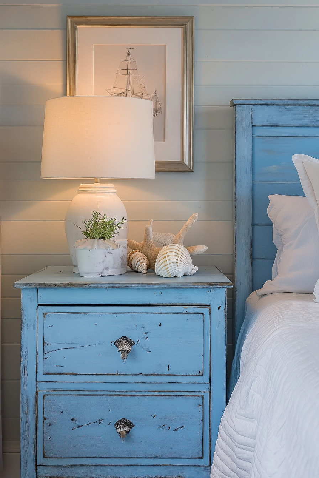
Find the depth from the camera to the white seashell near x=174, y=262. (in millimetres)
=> 1464mm
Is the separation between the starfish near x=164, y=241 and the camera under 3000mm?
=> yes
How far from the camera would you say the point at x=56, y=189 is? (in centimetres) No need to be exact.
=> 173cm
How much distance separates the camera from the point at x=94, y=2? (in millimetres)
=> 1698mm
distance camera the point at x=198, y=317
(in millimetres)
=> 1414mm
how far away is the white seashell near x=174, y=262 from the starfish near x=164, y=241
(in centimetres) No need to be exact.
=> 14cm
